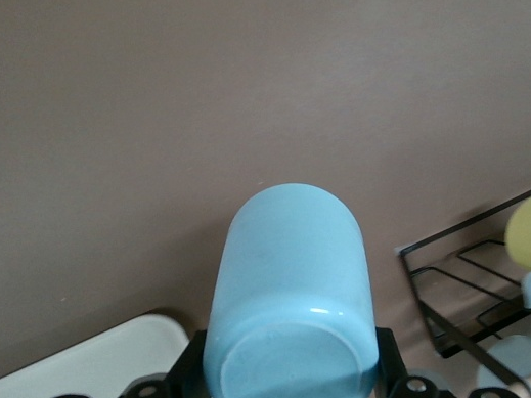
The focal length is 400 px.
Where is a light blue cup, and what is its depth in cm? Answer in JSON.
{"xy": [290, 363], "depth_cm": 12.3}
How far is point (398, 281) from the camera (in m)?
0.423
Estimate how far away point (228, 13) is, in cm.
36.8
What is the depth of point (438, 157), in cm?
42.0
